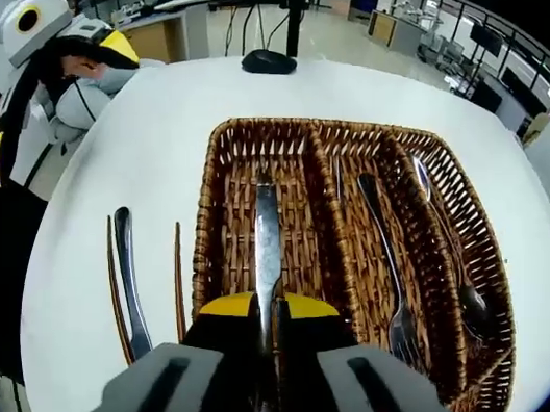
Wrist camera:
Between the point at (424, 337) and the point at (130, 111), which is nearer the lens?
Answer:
the point at (424, 337)
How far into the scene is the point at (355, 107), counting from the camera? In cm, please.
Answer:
30.8 cm
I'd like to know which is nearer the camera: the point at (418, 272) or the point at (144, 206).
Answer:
the point at (418, 272)
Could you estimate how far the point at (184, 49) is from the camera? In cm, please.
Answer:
141.3 cm
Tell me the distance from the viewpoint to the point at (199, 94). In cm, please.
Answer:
29.7 cm
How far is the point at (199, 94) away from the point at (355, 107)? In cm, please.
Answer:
24.5 cm
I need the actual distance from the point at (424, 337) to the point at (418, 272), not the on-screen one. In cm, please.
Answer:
5.8 cm
